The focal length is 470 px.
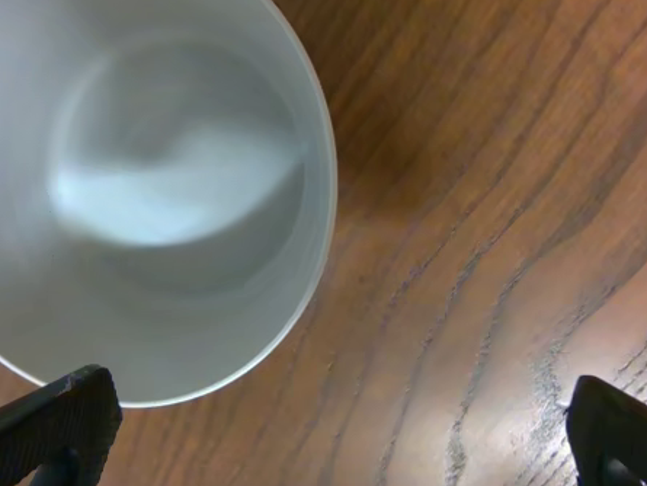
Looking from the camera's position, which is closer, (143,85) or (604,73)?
(604,73)

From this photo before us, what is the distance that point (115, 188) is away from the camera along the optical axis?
0.166m

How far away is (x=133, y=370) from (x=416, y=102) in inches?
4.54

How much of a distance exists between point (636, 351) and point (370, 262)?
3.48 inches

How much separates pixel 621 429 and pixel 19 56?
0.172 metres

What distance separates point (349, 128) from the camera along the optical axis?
150 millimetres

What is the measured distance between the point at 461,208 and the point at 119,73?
121mm

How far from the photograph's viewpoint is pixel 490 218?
0.146 m

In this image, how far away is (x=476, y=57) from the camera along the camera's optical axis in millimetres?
139

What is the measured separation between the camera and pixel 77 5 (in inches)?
5.32

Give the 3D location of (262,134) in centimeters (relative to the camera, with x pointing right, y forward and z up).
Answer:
(-2.0, 15.4, 3.5)

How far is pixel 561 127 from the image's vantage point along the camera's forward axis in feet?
0.454

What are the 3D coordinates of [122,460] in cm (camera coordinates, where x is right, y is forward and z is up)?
(-7.8, 18.6, -8.5)

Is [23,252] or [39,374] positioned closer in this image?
[39,374]

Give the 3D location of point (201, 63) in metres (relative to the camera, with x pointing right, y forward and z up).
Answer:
(-0.039, 0.153, 0.058)

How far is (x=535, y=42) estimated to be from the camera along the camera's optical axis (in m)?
0.136

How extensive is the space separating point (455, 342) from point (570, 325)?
0.119ft

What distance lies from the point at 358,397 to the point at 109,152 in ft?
0.396

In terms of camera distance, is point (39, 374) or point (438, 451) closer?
point (39, 374)

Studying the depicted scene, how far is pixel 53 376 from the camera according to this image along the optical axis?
0.429ft

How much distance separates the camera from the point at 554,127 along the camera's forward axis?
0.139 m
